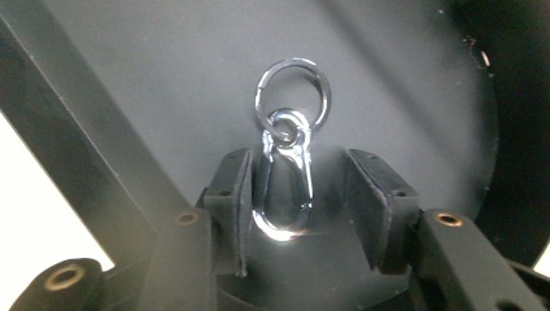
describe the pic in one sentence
A silver carabiner clip with a metal ring through its end lies in a dark container, between the open black jaws of a gripper.
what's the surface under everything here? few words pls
Smooth dark grey or black container bottom
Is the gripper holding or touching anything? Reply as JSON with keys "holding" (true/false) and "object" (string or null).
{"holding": false, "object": null}
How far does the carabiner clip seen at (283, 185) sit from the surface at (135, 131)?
6.4 cm
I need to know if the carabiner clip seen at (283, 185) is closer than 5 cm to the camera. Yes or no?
no
